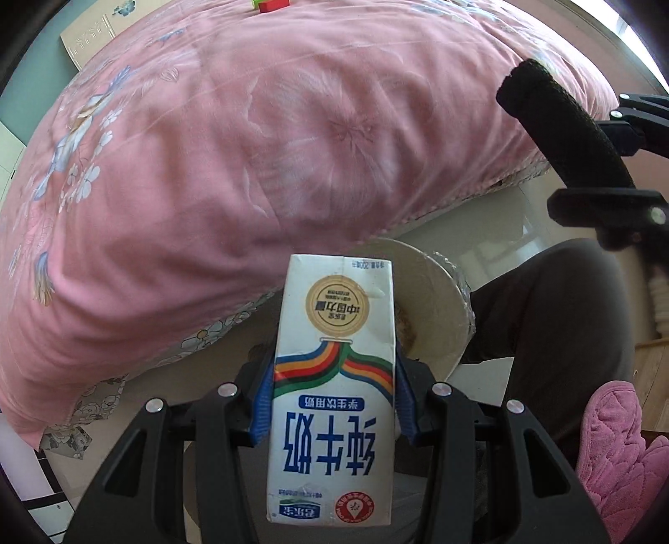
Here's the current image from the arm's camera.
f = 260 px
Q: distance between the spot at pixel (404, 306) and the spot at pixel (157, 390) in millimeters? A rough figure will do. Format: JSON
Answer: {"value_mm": 751}
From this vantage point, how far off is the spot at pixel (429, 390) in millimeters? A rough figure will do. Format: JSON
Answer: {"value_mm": 78}
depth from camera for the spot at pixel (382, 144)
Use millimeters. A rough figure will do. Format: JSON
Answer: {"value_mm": 162}
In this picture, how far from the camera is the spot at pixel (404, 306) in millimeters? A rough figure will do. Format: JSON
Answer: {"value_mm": 582}
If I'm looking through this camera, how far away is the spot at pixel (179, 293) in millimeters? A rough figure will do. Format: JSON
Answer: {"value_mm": 163}
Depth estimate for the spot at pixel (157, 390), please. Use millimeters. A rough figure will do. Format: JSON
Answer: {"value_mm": 578}
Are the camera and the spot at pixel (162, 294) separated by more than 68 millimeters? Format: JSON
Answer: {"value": true}
